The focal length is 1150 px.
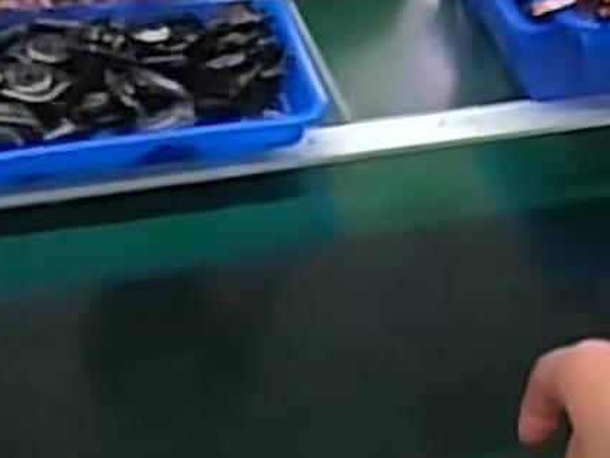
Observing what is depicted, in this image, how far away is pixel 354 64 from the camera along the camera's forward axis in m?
1.118

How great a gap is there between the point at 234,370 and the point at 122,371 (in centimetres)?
14.9

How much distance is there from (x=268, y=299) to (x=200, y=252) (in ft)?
0.295

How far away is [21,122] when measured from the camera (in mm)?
726

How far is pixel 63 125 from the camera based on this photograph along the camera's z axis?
756mm

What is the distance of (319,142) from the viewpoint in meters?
0.769

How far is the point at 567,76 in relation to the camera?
30.88 inches

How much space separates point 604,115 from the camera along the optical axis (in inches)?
30.66

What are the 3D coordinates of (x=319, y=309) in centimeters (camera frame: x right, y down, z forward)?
(1.7, 8.3, 120.9)

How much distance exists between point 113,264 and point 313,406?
292 mm

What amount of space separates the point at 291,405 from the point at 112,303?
9.34 inches

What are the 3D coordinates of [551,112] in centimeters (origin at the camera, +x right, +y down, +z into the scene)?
(16.9, -8.1, 77.8)

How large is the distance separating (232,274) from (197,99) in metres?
0.516

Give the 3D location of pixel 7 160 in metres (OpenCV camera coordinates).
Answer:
(-0.169, -0.040, 0.715)

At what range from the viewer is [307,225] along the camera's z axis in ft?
3.871

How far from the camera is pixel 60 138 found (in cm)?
72.3

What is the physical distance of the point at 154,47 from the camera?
0.815m
